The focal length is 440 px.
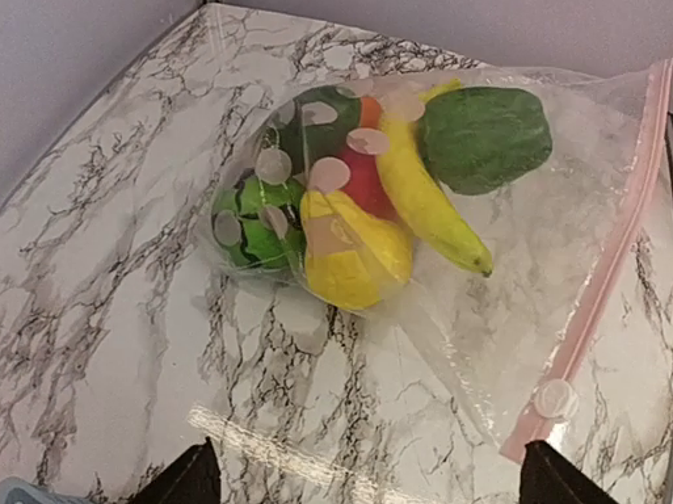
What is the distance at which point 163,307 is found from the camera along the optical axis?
360 millimetres

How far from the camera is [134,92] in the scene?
0.52 metres

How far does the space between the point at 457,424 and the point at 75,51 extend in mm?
571

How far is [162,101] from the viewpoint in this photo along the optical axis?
50.3 centimetres

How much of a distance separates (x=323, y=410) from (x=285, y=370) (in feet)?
0.14

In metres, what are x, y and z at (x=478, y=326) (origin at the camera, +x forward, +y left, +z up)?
(0.347, -0.116, -0.061)

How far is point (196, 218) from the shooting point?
0.41m

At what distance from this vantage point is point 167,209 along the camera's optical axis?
1.360 feet

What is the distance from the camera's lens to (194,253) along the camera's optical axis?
1.272 feet

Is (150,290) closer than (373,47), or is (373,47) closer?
(150,290)

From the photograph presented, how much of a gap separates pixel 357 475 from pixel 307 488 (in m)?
0.04

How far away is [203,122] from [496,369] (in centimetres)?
39.8

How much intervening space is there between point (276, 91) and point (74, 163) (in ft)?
0.84

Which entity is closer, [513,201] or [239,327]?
[239,327]

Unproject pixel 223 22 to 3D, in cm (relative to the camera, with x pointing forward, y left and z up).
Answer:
(60.1, 17.7, 34.7)

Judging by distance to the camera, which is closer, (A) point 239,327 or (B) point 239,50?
(A) point 239,327

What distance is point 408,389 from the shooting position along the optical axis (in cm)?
32.2

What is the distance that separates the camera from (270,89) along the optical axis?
507 millimetres

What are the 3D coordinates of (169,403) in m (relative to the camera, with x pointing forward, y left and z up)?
(0.317, 0.131, -0.118)

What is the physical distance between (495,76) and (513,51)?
5.4 centimetres

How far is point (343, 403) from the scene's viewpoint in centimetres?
31.8

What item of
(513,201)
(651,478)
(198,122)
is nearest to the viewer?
(651,478)

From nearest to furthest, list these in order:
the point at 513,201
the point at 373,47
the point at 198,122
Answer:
1. the point at 513,201
2. the point at 198,122
3. the point at 373,47
